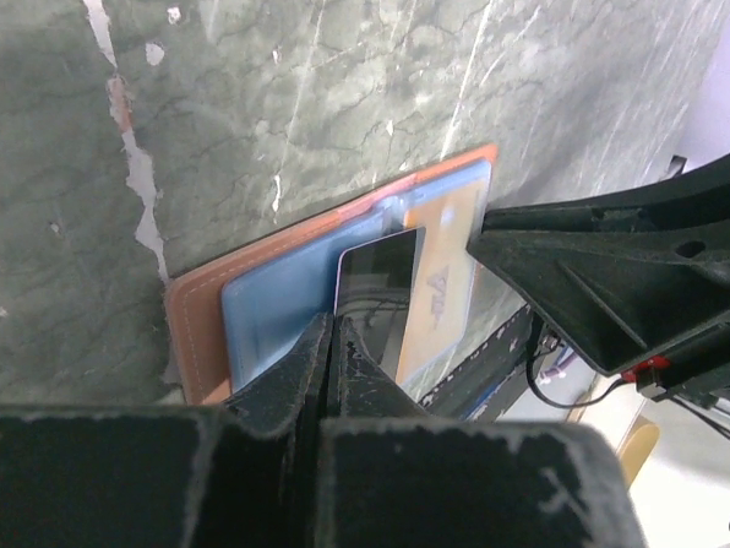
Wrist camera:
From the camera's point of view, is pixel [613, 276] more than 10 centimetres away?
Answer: yep
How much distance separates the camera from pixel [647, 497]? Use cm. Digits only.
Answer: 87.9
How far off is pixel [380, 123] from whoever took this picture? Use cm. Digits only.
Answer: 15.3
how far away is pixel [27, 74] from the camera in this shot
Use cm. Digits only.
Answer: 8.0
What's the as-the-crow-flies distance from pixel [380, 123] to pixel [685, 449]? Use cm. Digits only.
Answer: 101.2
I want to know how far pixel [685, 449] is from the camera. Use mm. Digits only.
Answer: 890
